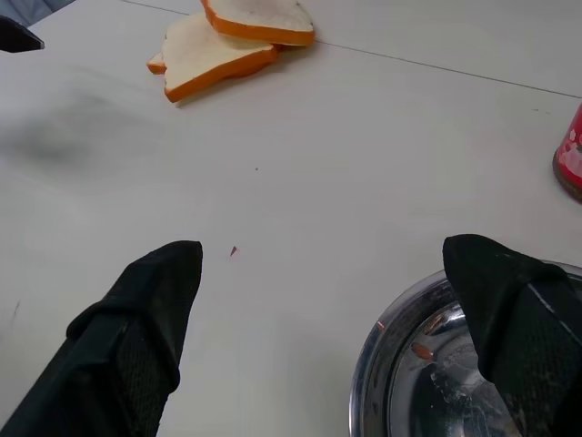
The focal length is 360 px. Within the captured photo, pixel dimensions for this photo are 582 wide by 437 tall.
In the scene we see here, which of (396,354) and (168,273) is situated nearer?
(168,273)

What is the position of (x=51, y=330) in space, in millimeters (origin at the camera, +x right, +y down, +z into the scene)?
(-143, 67, 215)

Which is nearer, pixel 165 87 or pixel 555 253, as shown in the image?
pixel 555 253

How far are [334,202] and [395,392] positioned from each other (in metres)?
0.117

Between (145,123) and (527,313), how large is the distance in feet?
1.110

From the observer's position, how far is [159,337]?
6.9cm

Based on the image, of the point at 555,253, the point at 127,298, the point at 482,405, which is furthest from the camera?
the point at 555,253

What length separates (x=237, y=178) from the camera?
25.8 cm

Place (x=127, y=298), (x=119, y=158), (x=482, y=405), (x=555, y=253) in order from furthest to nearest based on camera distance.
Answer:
(x=119, y=158) > (x=555, y=253) > (x=482, y=405) > (x=127, y=298)

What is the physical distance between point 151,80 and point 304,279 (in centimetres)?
29.8

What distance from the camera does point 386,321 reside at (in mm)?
155

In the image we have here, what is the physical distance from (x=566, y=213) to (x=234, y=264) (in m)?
0.188

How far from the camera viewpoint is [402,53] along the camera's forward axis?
31.1cm

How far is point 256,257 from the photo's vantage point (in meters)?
0.217

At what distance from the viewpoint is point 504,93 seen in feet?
0.840

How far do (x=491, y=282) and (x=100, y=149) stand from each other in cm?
33.6

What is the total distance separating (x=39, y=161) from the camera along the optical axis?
1.096 ft

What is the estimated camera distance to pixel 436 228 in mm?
203

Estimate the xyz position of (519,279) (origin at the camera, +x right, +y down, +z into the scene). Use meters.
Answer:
(0.044, 0.011, 0.067)

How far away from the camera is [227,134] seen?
0.966 feet

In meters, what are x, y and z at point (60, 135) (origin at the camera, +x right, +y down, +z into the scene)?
(-0.227, -0.084, 0.355)

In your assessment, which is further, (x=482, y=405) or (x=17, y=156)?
(x=17, y=156)

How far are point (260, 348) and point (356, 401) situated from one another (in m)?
0.061
